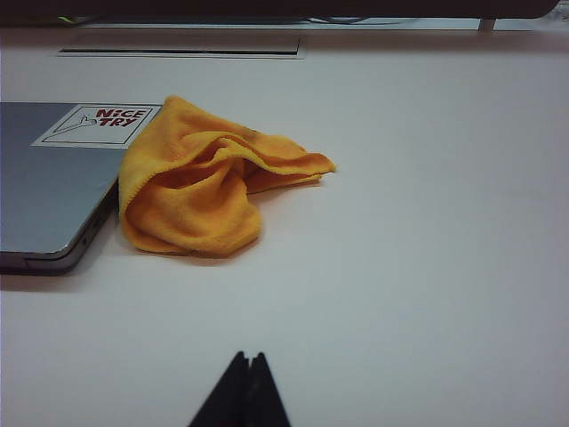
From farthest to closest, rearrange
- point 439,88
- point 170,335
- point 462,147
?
point 439,88 > point 462,147 > point 170,335

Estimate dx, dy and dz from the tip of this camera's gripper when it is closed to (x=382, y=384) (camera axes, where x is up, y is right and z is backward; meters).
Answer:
(-0.052, 0.057, -0.114)

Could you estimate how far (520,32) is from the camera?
0.691 meters

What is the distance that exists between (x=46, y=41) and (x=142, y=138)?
1.632ft

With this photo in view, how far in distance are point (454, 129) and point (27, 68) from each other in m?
0.576

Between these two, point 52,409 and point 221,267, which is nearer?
point 52,409

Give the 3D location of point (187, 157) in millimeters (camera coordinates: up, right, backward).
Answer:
(41, -76, -301)

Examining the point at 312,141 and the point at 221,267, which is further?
the point at 312,141

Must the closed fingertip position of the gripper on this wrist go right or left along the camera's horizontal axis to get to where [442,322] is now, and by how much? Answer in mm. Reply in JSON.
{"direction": "right", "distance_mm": 99}

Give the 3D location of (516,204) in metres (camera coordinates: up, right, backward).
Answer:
(0.006, 0.181, -0.325)

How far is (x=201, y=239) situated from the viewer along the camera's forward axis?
275mm

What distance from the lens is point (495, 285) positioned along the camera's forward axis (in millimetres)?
261

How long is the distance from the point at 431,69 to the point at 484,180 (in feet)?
0.872

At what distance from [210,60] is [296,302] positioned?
1.497ft

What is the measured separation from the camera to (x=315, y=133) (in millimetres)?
420

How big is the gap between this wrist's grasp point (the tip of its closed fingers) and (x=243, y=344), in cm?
13.9

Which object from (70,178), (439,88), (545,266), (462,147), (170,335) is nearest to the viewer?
(170,335)

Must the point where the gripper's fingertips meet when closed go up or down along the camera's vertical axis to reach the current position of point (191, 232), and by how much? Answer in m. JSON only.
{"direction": "up", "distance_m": 0.023}

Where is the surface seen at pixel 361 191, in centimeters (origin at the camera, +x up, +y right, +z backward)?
(1.7, 6.0, -34.0)

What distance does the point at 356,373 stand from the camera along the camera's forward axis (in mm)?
215

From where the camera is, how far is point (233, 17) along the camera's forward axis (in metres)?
0.712

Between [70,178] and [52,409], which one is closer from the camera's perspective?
[52,409]

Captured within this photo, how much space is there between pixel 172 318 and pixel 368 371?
117mm

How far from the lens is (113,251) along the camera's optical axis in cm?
28.7

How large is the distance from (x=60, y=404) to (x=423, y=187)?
29.4cm

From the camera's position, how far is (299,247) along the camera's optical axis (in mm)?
289

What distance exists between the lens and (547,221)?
309mm
